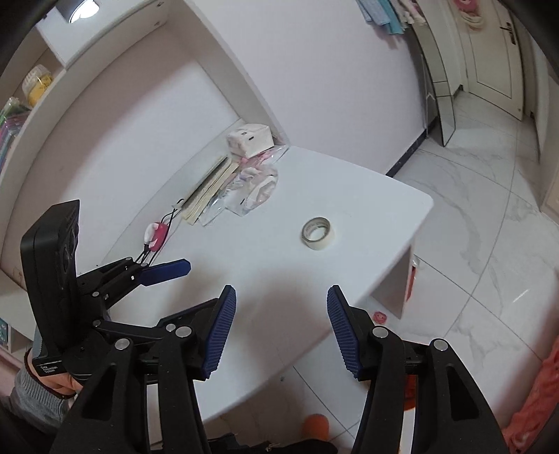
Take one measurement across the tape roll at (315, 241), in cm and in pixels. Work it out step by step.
Actual span ≈ 4.9 cm
Edge pixels: (310, 219), (324, 248)
Span in pixels = √((324 - 310)² + (248 - 219)²) = 32 px
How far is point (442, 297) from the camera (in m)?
0.714
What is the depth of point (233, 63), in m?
0.350
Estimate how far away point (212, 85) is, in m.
0.511
